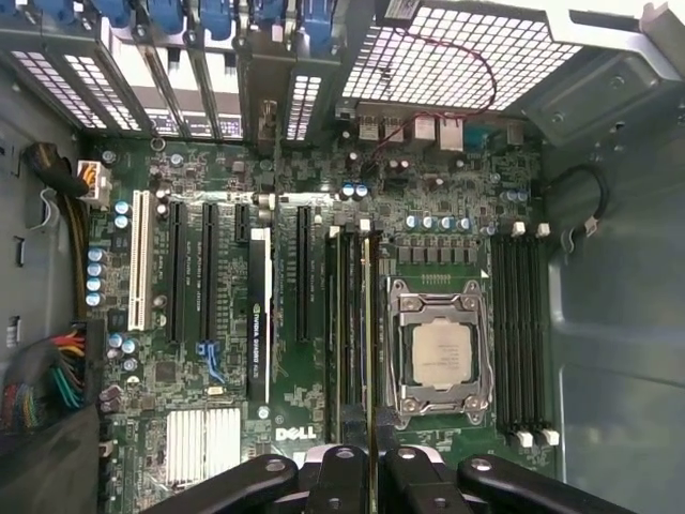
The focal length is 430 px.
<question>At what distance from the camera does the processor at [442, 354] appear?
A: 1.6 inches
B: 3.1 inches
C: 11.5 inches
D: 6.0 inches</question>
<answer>C: 11.5 inches</answer>
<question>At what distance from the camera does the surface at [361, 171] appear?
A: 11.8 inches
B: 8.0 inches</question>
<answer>A: 11.8 inches</answer>
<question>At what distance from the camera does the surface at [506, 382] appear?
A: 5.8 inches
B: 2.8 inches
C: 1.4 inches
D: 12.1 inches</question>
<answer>D: 12.1 inches</answer>
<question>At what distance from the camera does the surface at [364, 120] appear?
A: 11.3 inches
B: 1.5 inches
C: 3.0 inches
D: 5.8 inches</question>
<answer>A: 11.3 inches</answer>
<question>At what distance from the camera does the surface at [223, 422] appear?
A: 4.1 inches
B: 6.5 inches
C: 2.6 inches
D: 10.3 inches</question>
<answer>D: 10.3 inches</answer>
